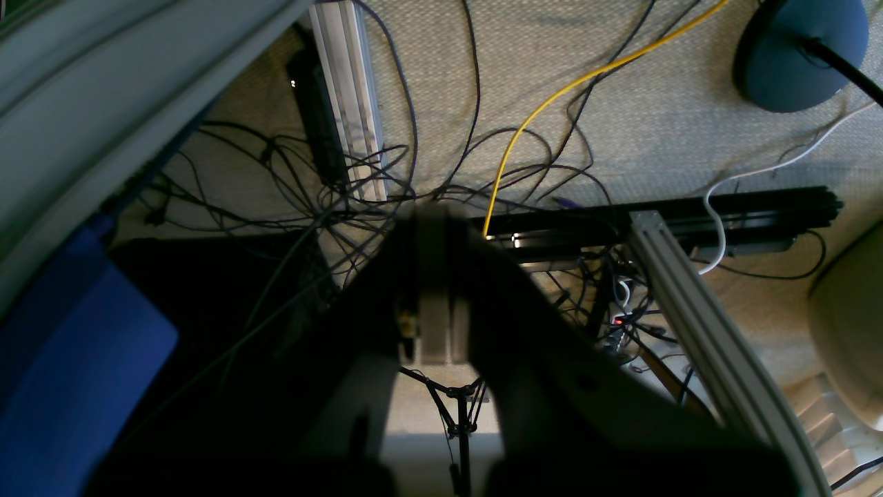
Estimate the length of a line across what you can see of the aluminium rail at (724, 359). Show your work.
Real size ≈ 8.7 cm
Opposite edges: (698, 376), (748, 344)
Apparent size = √((748 − 698)² + (376 − 344)²) = 59 px
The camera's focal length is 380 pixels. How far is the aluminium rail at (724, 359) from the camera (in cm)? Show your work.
Depth = focal length × real size / apparent size = 380 × 8.7 / 59 = 56.0 cm
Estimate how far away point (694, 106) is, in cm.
63.6
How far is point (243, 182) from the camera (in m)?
0.73
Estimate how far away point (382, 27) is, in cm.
54.8
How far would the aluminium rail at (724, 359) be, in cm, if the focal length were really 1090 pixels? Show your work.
Depth = focal length × real size / apparent size = 1090 × 8.7 / 59 = 160.7 cm
